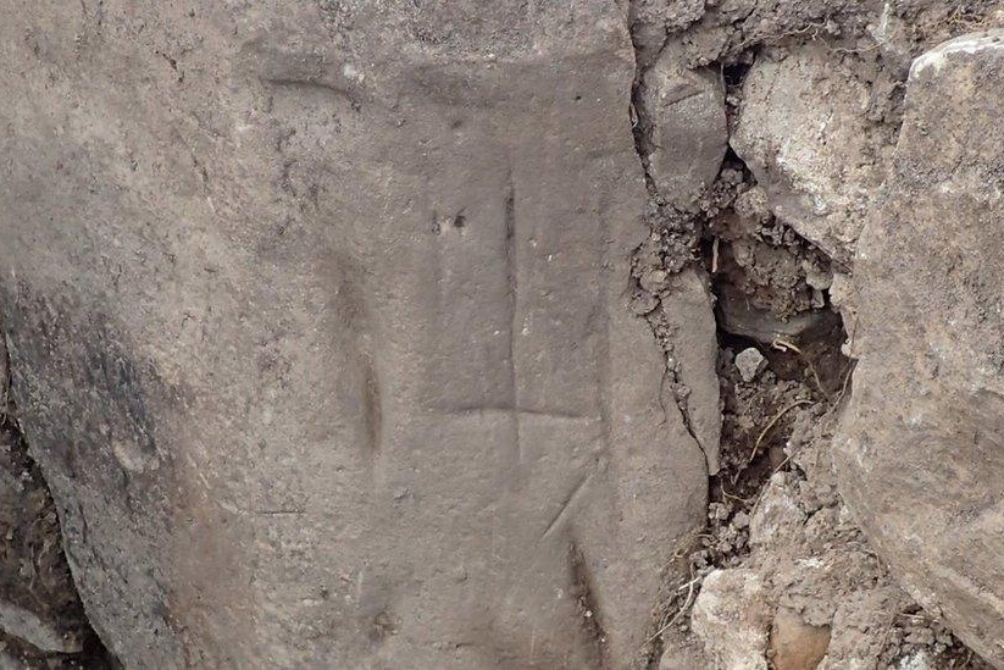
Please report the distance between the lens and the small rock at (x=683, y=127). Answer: About 4.3 ft.
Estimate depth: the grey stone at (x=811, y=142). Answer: Maybe 4.2 ft.
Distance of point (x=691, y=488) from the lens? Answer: I'd say 4.6 ft.
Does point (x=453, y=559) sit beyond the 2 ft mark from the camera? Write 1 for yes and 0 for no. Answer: 1
